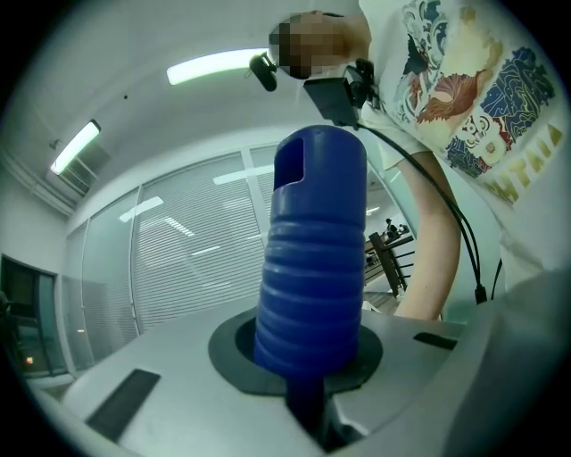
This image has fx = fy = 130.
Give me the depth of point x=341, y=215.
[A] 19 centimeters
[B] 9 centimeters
[B] 9 centimeters

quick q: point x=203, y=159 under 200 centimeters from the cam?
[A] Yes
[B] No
[A] Yes

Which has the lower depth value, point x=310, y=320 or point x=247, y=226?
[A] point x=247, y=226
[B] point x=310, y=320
[B] point x=310, y=320

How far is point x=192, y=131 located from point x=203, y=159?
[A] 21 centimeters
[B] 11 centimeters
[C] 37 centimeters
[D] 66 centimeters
[D] 66 centimeters

